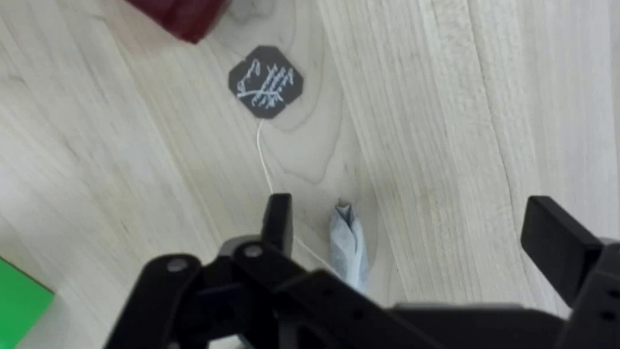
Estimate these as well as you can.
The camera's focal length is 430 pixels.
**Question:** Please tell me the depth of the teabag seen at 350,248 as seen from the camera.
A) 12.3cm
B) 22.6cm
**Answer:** B

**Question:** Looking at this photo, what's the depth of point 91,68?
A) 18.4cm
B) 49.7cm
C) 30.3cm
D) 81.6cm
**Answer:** A

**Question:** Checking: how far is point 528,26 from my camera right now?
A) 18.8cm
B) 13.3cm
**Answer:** A

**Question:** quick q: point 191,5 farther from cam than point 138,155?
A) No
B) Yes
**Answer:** A

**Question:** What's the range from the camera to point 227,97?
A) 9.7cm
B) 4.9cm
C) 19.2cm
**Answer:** C

